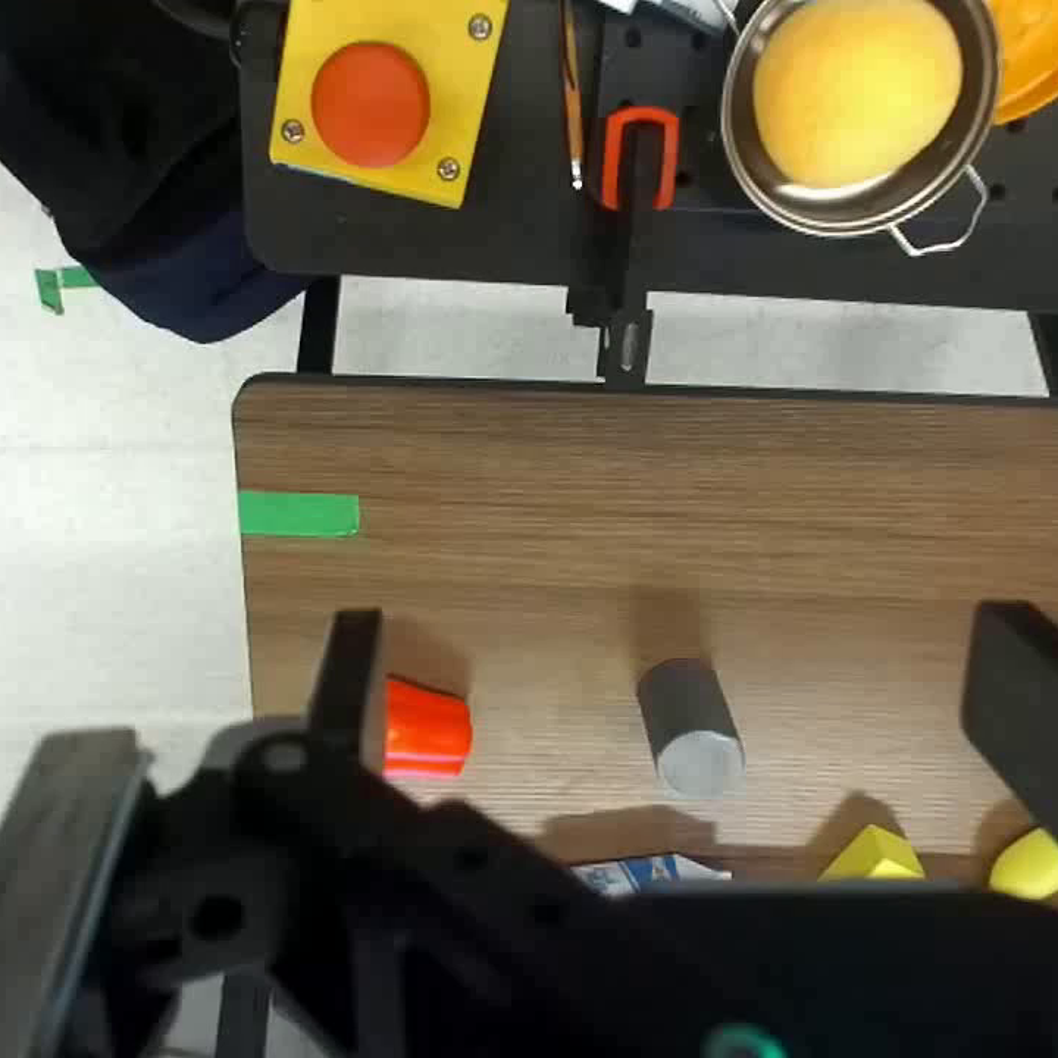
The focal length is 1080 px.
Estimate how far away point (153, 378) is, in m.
1.347
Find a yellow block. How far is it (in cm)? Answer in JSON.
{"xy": [459, 68], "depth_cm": 45.4}
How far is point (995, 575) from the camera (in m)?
0.564
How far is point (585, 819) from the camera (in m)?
0.650
